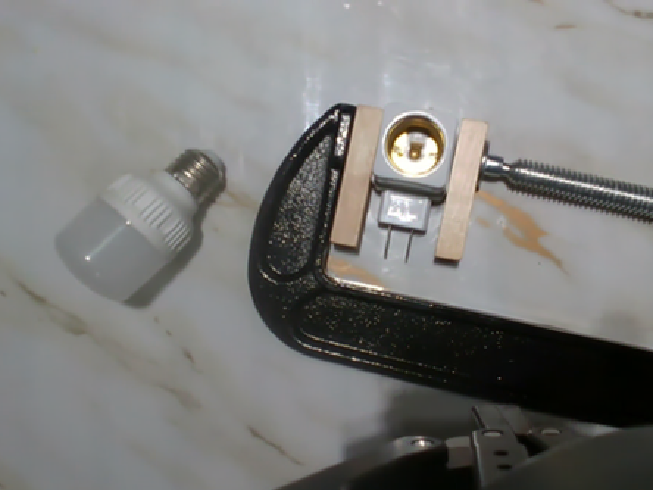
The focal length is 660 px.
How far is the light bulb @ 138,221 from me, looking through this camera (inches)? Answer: 13.0
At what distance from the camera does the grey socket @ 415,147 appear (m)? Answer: 0.352
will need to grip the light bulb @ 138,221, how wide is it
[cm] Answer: 4.8
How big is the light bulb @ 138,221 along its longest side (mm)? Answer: 92
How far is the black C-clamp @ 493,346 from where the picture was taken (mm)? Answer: 363
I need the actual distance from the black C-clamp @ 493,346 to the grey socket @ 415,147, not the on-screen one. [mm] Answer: 116
